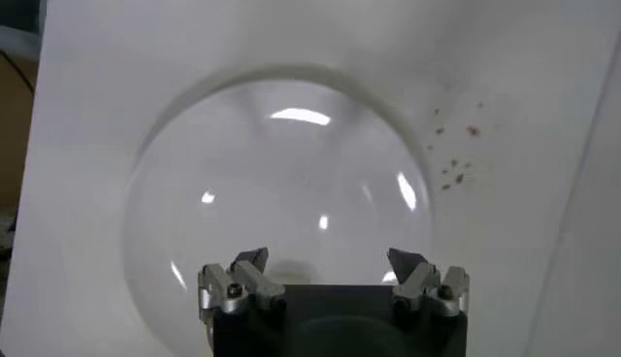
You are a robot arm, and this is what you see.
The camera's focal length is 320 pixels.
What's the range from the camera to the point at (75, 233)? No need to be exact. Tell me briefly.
Around 318 mm.
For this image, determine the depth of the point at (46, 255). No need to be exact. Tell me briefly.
Maybe 317 mm.
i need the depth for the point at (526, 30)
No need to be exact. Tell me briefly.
358 mm from the camera.
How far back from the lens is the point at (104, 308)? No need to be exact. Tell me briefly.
Close to 333 mm.
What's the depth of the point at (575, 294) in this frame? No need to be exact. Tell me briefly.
Looks like 368 mm.
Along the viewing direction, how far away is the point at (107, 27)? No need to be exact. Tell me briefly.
Estimated at 298 mm.
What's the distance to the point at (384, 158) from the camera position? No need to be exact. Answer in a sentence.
The camera is 339 mm from the point at (384, 158).
